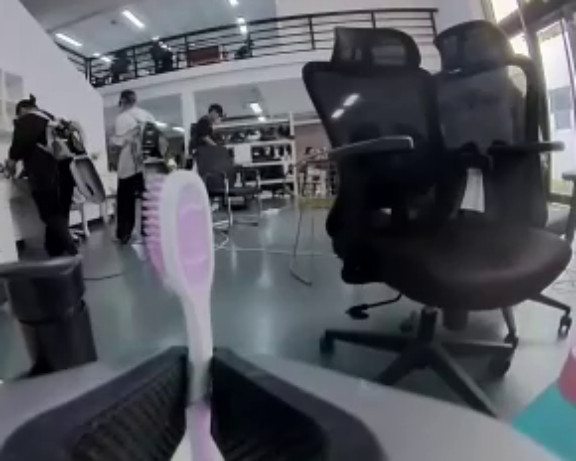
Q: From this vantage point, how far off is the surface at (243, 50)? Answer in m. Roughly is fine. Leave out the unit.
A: 5.3
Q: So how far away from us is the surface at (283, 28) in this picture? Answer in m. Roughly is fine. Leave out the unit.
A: 5.1
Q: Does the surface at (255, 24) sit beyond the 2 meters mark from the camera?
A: yes
